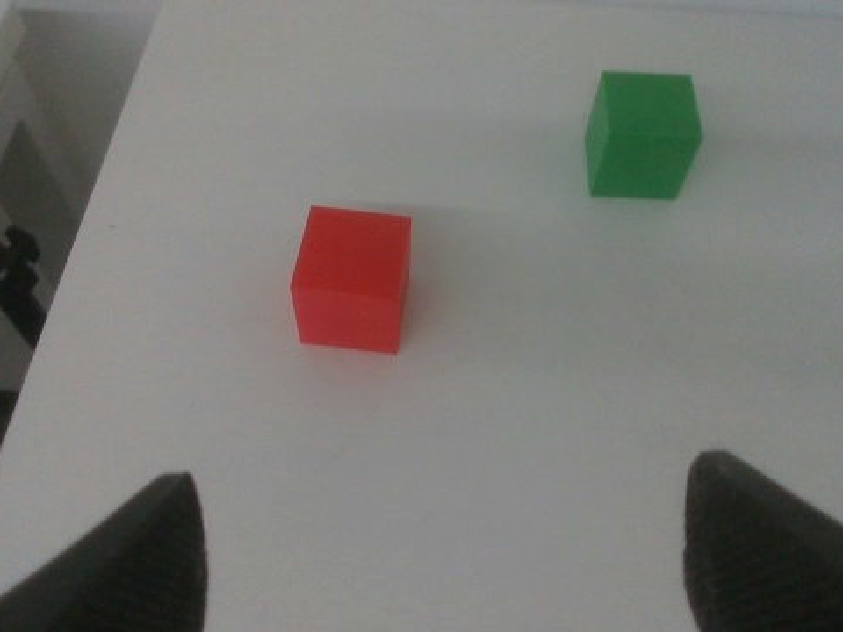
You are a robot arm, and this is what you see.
### If the red cube seen at 352,280 were mistakenly moved to exactly where the green cube seen at 643,134 is, would it shift to the right or left?
right

### Swiping the green cube seen at 643,134 away from the gripper: left or right, from the camera's view?
right

